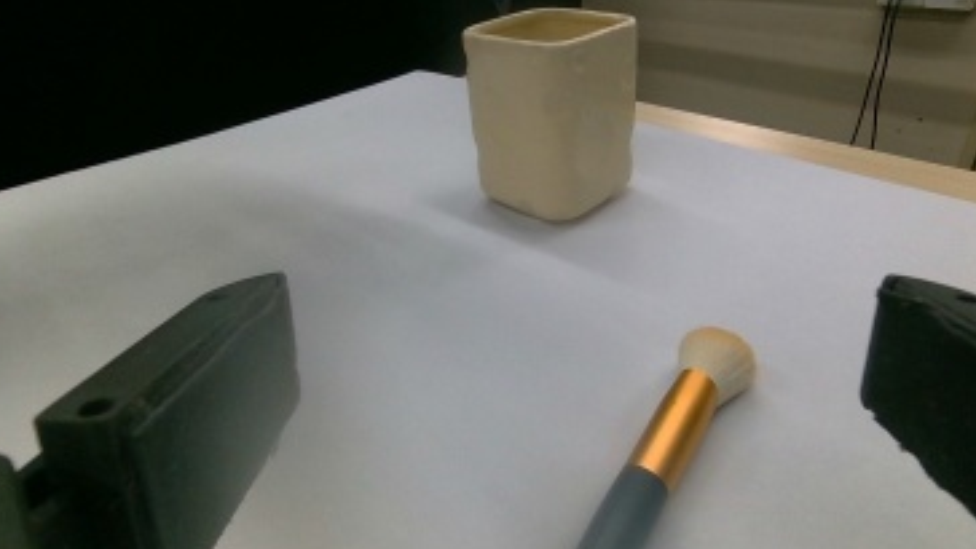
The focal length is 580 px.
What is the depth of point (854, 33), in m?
1.266
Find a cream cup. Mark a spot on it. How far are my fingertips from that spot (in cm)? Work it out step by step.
Where the fingertips would meet: pixel (570, 298), depth: about 11.2 cm
Cream cup: pixel (553, 108), depth: about 30.9 cm
Forward = object depth - fingertip depth = 30.9 - 11.2 = 19.7 cm
Right of the fingertips: about 0.7 cm
Down from the fingertips: about -8.6 cm
Total distance = sqrt(forward^2 + right^2 + down^2) = sqrt(19.7^2 + 0.7^2 + (-8.6)^2) = 21.5 cm
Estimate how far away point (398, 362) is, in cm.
25.9
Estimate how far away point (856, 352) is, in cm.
24.5
